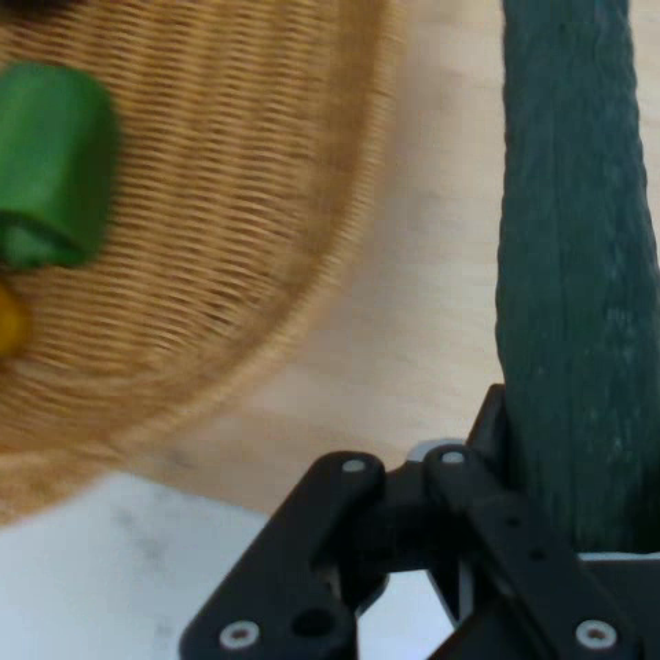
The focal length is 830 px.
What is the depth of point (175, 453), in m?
0.377
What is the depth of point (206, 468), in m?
0.375
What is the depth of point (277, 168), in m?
0.408
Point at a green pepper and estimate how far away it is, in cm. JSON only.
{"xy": [54, 165], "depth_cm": 34.6}
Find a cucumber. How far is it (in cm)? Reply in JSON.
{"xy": [582, 274], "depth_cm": 16.6}
